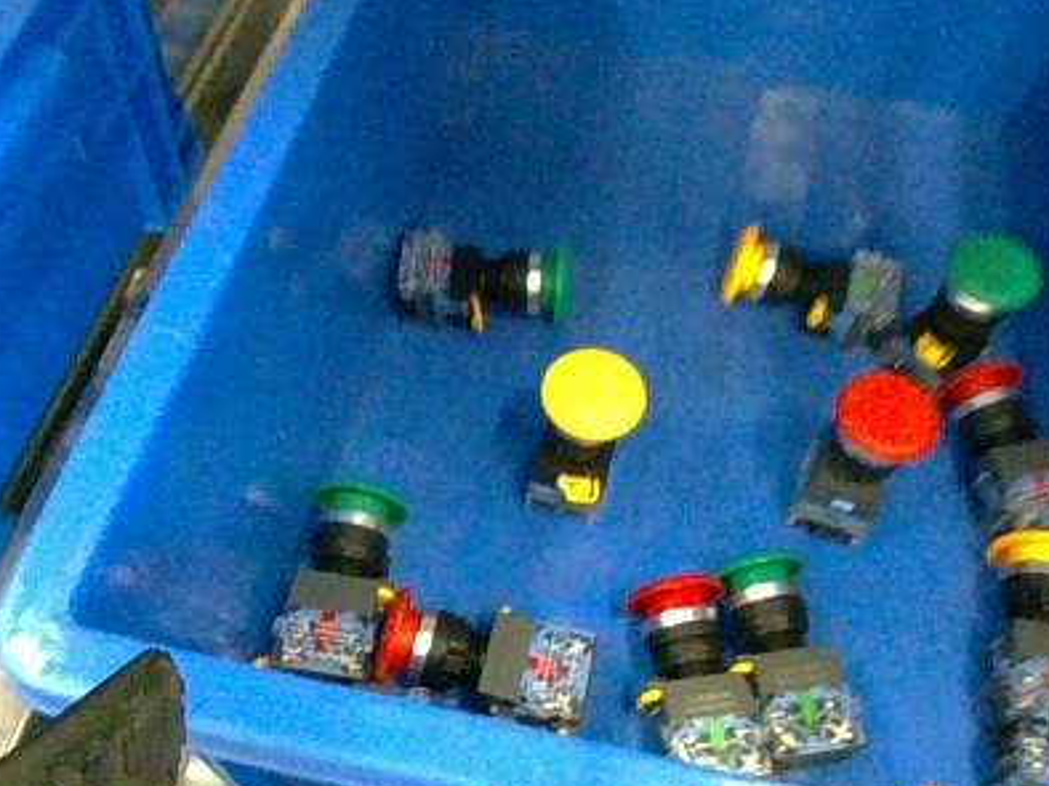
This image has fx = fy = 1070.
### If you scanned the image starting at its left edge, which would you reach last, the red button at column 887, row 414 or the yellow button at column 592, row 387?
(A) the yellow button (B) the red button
B

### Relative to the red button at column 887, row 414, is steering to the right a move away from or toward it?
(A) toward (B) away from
A

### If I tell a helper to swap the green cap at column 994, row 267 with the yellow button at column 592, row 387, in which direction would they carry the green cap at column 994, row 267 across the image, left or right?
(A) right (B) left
B

